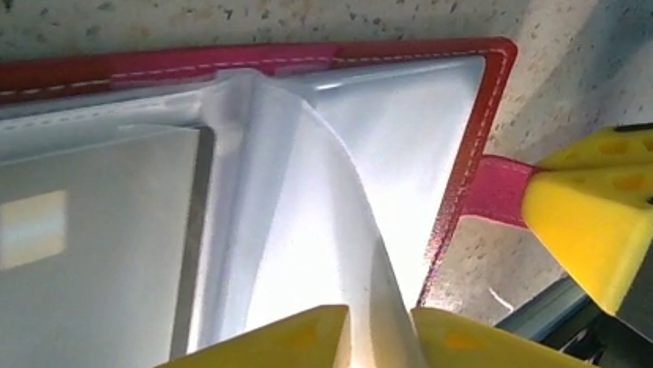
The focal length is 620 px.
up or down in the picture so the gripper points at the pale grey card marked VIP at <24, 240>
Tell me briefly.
Up, as the camera sees it.

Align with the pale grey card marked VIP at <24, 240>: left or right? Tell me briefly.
left

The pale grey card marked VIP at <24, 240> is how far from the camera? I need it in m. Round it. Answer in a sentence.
It's roughly 0.09 m from the lens.

